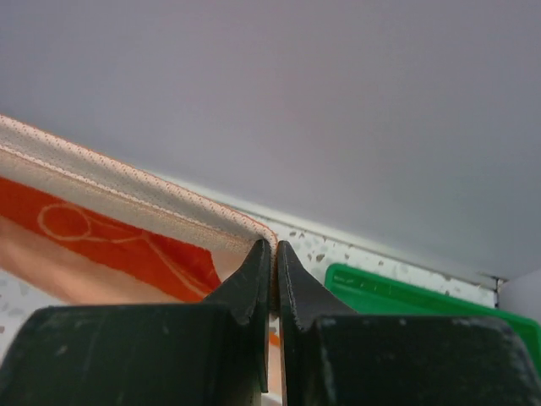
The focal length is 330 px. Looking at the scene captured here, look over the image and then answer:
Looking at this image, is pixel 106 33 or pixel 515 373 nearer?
pixel 515 373

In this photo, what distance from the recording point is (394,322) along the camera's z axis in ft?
0.106

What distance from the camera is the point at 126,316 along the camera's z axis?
33 millimetres

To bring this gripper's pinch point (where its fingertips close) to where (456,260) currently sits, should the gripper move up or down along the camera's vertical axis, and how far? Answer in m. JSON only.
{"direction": "down", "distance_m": 0.086}

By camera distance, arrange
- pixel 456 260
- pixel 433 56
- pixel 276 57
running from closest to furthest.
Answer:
pixel 433 56, pixel 276 57, pixel 456 260

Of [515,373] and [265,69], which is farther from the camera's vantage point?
[265,69]

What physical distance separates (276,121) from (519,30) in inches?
11.40

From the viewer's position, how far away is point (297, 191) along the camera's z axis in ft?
2.017

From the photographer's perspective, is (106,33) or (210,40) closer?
(210,40)

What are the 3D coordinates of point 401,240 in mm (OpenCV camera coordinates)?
(243, 64, 652)

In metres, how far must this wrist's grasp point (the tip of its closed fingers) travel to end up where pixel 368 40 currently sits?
0.295

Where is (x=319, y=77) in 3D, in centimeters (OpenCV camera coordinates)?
(5.2, -15.9, 40.3)

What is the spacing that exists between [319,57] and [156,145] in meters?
0.365

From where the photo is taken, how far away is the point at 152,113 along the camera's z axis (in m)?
0.545

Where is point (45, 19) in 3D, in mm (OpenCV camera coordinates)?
(-314, -256, 444)

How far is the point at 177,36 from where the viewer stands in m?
0.410

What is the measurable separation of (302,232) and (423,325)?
0.614 m

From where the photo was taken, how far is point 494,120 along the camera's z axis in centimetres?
38.4

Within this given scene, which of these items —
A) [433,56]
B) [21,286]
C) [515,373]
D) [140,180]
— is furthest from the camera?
[21,286]

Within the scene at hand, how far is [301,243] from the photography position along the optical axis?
632 millimetres

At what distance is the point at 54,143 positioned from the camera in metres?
0.153

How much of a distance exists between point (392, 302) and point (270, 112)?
390 mm

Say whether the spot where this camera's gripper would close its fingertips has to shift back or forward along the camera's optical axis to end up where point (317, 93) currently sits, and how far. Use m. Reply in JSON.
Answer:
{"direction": "forward", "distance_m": 0.274}

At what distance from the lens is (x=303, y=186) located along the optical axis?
1.958 feet

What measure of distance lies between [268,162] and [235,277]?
47.7 cm

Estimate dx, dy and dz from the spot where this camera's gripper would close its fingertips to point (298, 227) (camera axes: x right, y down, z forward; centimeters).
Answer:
(4.3, 1.9, 50.0)

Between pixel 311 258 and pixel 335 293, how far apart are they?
0.076 m
